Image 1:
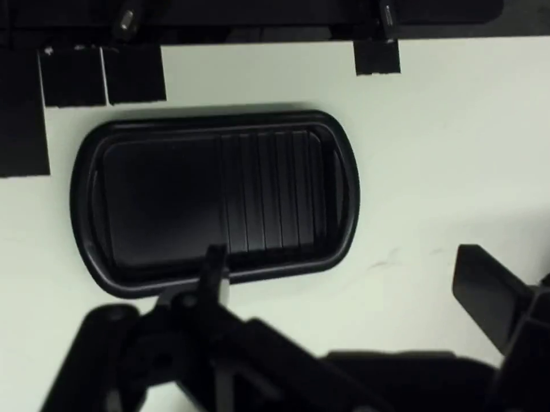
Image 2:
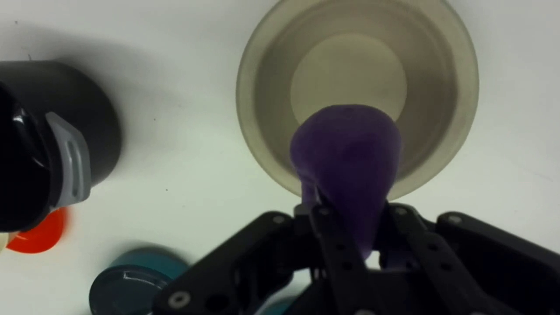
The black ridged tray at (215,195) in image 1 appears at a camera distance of 15.8 in.
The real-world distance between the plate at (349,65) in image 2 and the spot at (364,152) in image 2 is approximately 4.8 in.
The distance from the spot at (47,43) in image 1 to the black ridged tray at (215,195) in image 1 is 8.7 in.
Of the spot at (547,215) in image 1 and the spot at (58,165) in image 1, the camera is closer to the spot at (58,165) in image 1.
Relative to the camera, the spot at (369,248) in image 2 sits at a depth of 5.2 in.
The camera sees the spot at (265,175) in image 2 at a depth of 11.0 in.
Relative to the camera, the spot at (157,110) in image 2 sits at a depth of 10.5 in.
